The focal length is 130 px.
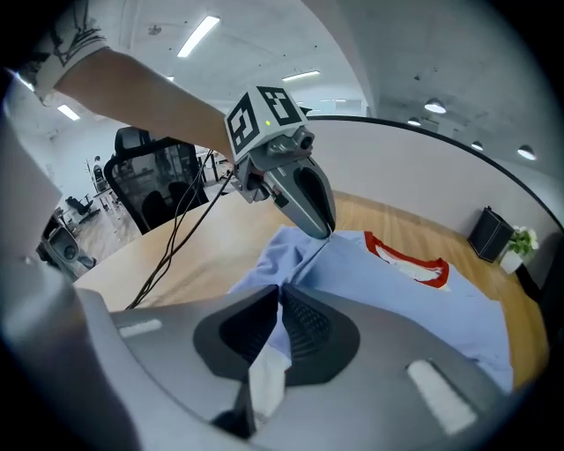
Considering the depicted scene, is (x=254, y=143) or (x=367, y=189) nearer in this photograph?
(x=254, y=143)

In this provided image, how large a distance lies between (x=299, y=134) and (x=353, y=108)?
5.35m

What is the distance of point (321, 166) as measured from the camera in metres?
0.45

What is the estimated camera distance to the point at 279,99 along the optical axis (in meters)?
0.13

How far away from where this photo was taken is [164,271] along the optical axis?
0.591 feet

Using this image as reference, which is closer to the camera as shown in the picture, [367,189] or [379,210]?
[379,210]

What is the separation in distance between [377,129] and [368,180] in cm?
15.6

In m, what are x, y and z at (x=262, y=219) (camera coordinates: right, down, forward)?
(-0.045, -0.001, 0.312)

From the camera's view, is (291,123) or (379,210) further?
(379,210)

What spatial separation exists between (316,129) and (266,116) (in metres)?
0.36

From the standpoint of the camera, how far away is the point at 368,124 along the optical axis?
0.29 metres

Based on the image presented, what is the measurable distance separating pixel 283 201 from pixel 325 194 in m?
0.06

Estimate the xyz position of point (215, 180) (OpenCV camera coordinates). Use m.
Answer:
(-1.760, -1.076, 3.273)

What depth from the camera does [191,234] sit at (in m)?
0.26

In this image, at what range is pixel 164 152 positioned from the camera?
557mm

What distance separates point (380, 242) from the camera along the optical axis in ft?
0.73

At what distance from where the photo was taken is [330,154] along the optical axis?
0.40 meters
